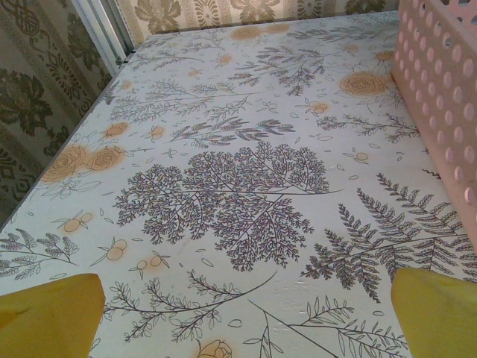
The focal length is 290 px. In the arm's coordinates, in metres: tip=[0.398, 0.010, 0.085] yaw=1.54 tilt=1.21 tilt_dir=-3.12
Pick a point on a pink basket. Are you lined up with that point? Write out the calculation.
Pink basket: at (434, 66)
Spot straight below the gripper: (265, 342)
Gap right in the picture ≈ 0.118 m
Gap up in the picture ≈ 0.132 m
Picture right, in the arm's axes = (cos(yaw), sin(yaw)) = (cos(1.54), sin(1.54)) = (0.031, 1.000)
Picture up, in the arm's axes = (-sin(yaw), cos(yaw)) = (-1.000, 0.031)
Move = gap right × picture right + gap up × picture up = 0.118 × (0.031, 1.000) + 0.132 × (-1.000, 0.031) = (-0.128, 0.122) m
Goal = tip + move = (0.398, 0.010) + (-0.128, 0.122) = (0.270, 0.132) m
Distance to move = √((-0.128)² + 0.122²) = 0.177 m
Lined up (within 0.02 m)? 0.177 ≥ 0.02, so no
